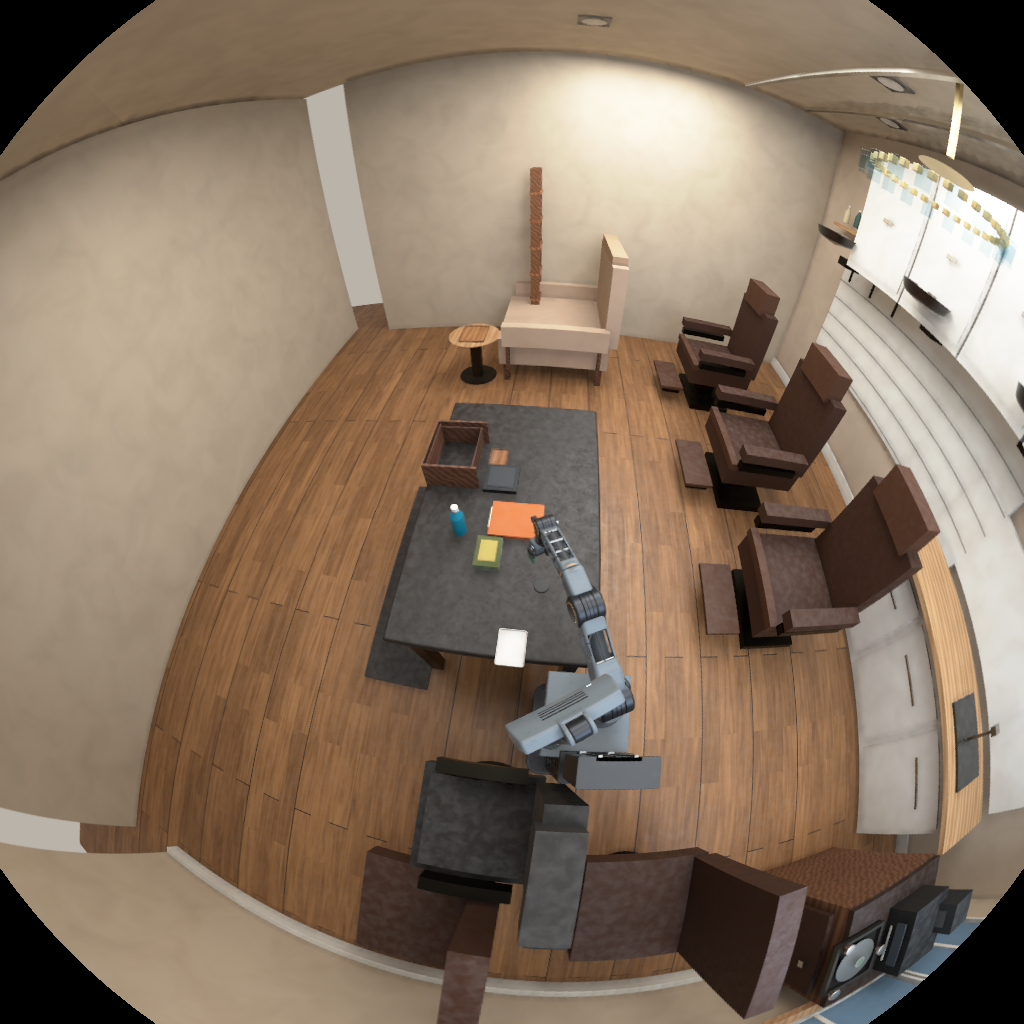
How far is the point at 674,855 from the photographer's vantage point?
1117mm

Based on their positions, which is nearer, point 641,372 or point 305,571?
point 305,571

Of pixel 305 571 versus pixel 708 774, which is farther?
pixel 305 571

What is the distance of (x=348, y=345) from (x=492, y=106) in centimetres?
363.3

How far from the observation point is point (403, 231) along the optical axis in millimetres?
3540

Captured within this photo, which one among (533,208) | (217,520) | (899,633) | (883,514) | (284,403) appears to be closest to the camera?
(883,514)

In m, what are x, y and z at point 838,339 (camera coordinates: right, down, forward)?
(3.546, -1.874, 2.679)

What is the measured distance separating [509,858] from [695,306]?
5.43 meters

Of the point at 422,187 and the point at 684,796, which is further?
the point at 422,187

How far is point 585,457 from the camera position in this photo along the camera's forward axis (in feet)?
6.90

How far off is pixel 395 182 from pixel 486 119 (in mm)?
1280

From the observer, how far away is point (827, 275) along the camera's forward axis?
264.6 cm

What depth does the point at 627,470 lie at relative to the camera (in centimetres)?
306.8

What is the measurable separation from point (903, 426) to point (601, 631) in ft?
11.22

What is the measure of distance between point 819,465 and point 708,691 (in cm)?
287.3

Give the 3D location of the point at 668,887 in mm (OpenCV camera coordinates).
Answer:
(720, 1727, 995)

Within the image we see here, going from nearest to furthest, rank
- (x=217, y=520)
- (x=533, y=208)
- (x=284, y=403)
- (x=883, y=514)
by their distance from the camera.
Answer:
(x=883, y=514)
(x=217, y=520)
(x=533, y=208)
(x=284, y=403)

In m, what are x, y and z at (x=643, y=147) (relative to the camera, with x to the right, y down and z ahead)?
(1.367, -3.789, 2.416)

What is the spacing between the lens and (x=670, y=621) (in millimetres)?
2298

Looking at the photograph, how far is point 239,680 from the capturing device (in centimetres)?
204.5

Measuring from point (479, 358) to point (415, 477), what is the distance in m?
1.50

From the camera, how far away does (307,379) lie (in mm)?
3932

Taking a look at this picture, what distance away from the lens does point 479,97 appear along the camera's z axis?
7.002 feet
